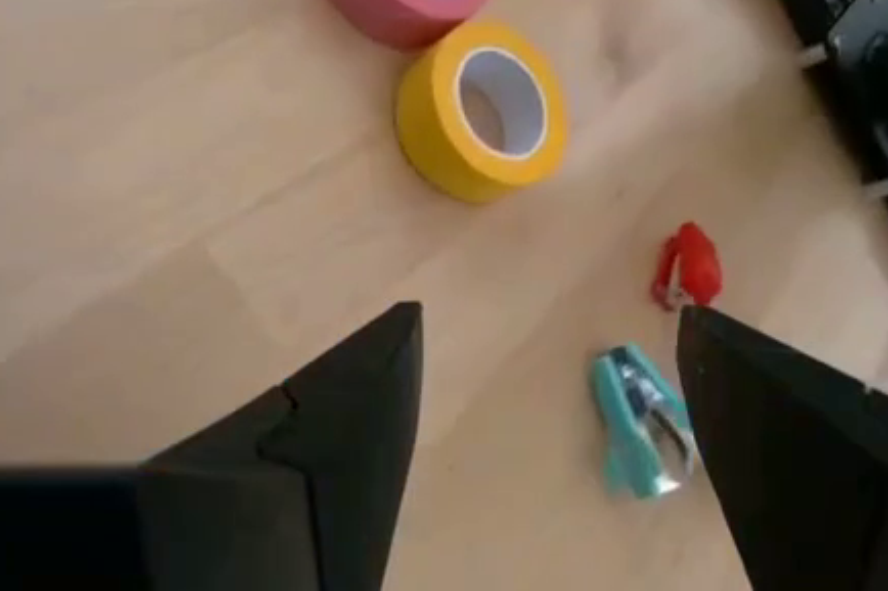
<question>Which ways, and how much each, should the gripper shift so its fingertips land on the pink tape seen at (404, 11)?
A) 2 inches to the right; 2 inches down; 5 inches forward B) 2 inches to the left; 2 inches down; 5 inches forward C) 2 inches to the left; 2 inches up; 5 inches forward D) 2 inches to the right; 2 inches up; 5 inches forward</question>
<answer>C)</answer>
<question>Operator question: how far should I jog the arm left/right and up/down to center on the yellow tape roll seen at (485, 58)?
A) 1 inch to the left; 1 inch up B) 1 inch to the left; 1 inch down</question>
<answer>A)</answer>
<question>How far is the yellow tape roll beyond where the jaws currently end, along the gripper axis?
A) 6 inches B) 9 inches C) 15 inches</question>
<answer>A)</answer>
